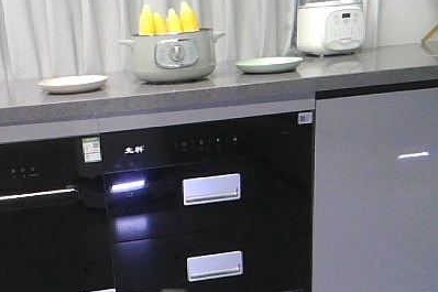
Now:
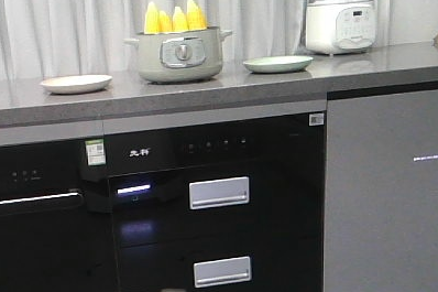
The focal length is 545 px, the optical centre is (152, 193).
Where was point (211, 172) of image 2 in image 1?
[204, 169]
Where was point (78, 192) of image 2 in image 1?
[74, 188]
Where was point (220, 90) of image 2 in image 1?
[212, 90]
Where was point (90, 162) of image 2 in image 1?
[86, 159]
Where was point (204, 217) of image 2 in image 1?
[197, 213]
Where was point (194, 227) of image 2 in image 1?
[187, 223]
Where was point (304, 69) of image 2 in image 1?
[294, 70]
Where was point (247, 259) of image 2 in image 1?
[238, 254]
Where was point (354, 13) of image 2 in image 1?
[343, 15]
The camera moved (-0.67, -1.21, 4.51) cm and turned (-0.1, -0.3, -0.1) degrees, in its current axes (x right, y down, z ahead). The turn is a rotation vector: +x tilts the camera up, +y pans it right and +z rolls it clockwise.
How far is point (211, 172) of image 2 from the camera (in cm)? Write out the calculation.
Match in image 1: (204, 169)
Lens distortion: small
Corrected for the turn = (204, 169) rotated by (0.1, 0.3, 0.1) degrees = (207, 168)
Parallax in x = 207 − 211 = -4 px, too small to triangulate
Depth ≈ 142.8 cm
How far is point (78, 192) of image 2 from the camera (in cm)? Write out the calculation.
Match in image 1: (74, 188)
Lens distortion: small
Corrected for the turn = (74, 188) rotated by (0.1, 0.3, 0.1) degrees = (77, 187)
Parallax in y = 187 − 192 = -5 px, too small to triangulate
Depth ≈ 138.4 cm
